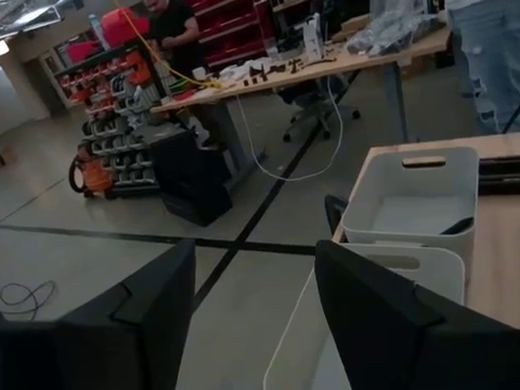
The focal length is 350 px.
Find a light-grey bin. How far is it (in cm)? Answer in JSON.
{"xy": [415, 196], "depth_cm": 54.2}
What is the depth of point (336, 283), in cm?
9.0
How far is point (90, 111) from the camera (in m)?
2.86
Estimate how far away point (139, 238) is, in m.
2.51
